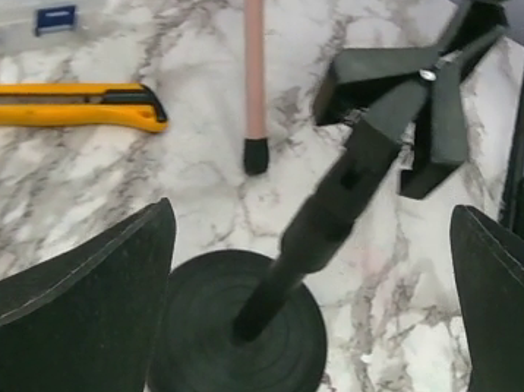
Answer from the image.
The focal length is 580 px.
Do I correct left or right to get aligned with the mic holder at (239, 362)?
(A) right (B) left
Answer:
(B)
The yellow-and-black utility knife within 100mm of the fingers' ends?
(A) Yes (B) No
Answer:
(B)
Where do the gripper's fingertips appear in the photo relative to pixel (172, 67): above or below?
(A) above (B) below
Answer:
(B)
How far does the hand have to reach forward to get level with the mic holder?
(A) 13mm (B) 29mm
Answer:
(B)
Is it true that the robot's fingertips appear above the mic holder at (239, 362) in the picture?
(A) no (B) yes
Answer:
(B)
